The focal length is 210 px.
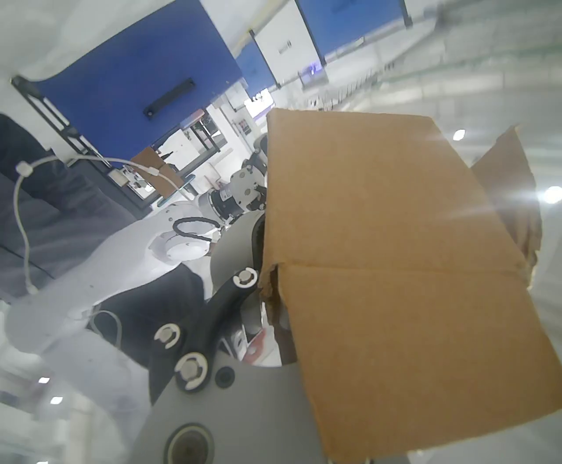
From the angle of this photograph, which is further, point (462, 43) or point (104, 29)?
point (462, 43)

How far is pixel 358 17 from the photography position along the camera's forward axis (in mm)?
2482

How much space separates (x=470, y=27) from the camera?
3.439 meters

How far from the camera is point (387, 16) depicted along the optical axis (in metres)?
2.233

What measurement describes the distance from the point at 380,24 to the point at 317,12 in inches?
40.26

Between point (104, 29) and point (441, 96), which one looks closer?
point (104, 29)

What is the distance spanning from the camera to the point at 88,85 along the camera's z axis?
0.382m

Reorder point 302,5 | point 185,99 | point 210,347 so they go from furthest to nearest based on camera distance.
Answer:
point 302,5
point 185,99
point 210,347

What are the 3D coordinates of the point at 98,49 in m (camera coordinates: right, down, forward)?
(-0.330, -0.344, 0.358)

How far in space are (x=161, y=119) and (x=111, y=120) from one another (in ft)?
0.339

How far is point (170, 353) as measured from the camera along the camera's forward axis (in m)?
0.066

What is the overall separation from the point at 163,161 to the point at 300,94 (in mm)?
6639

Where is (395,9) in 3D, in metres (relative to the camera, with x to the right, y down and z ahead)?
(1.381, -2.507, 2.130)

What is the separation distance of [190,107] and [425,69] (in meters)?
6.420

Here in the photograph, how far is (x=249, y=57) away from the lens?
446.9 centimetres

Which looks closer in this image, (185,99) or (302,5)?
(185,99)

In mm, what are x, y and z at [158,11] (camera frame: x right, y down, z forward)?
(-233, -446, 386)

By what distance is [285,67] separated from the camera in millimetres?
3980

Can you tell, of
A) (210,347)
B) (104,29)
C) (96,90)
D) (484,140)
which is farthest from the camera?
(484,140)

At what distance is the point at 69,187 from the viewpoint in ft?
1.847

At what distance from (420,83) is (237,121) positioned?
5080 millimetres

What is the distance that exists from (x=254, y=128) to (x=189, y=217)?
736.2cm

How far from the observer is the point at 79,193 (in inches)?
23.06
